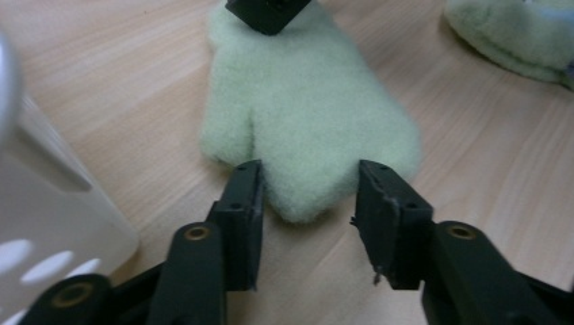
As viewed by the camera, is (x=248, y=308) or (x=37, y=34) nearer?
(x=248, y=308)

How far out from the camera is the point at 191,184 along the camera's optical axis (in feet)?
0.373

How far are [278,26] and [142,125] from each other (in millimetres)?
68

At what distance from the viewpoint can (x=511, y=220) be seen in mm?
128

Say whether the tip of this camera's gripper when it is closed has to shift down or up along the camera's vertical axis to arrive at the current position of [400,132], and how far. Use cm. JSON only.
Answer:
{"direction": "up", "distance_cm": 1.8}

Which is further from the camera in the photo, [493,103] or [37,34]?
[493,103]

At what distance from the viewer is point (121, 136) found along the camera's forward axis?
0.118 metres

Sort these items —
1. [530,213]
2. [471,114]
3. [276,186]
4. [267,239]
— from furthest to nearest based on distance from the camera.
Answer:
[471,114], [530,213], [267,239], [276,186]

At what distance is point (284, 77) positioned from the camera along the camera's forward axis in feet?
0.333

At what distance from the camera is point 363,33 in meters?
0.167

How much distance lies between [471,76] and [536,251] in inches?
3.76

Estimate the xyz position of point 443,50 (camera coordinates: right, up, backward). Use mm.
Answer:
(91, 66, -171)

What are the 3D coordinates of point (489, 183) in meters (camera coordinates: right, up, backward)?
(0.093, -0.010, -0.135)

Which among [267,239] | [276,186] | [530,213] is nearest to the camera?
[276,186]

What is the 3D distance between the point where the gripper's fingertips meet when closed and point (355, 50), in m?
0.057

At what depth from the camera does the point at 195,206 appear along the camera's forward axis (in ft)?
0.361

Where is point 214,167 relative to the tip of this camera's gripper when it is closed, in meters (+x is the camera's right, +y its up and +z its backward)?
(-0.039, 0.006, -0.005)

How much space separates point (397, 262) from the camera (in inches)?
2.73

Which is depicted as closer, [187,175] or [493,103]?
[187,175]

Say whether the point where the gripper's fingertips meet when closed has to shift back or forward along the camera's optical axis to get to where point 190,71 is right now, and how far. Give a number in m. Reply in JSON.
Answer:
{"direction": "forward", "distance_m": 0.024}

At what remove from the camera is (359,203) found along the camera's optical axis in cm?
8.9

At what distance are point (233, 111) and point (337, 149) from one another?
36 millimetres

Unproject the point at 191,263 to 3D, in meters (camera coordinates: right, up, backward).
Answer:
(-0.018, -0.019, -0.055)

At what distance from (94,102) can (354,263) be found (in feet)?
0.407

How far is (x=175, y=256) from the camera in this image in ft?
0.187

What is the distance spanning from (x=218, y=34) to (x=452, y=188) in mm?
120

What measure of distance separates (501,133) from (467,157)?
0.029 metres
